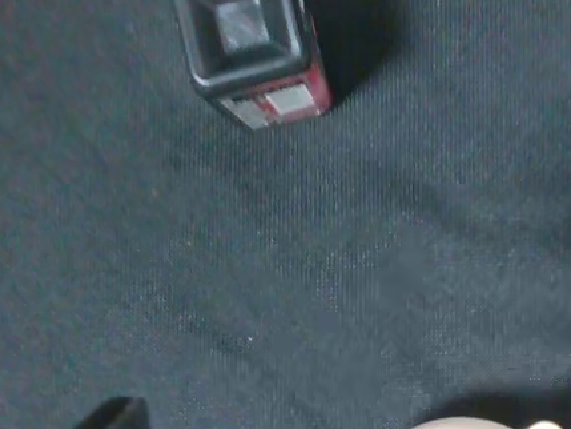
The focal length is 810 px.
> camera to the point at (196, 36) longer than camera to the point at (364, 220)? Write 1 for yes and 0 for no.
0
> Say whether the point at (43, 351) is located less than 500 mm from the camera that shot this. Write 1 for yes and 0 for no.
1
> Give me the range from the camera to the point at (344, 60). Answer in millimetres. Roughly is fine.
About 342 mm
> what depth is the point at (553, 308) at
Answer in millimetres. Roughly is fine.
About 322 mm
